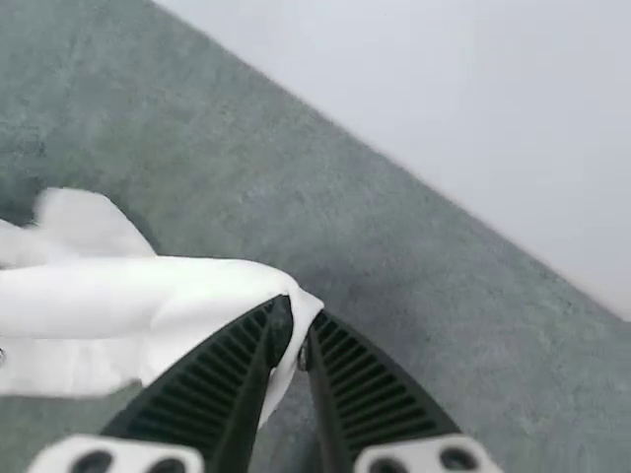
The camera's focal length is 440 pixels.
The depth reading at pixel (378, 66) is 37.0cm.
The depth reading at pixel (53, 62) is 34.5cm.
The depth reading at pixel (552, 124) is 35.5cm.
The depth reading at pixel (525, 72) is 32.8cm.
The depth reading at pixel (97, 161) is 33.6cm.
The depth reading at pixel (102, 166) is 33.6cm.
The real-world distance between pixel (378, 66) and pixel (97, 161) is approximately 23.4cm.
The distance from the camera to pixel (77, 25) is 36.2cm.
